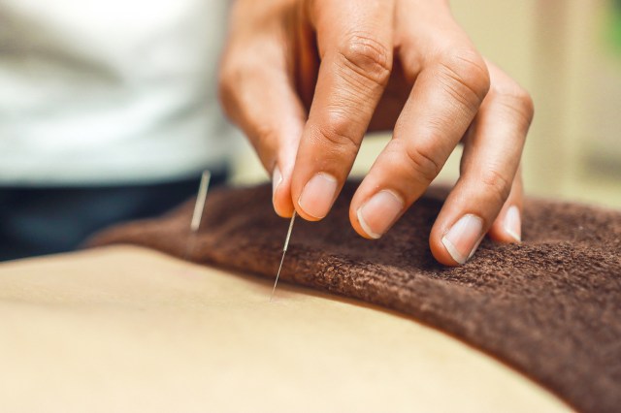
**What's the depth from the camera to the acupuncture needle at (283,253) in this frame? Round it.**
26 cm

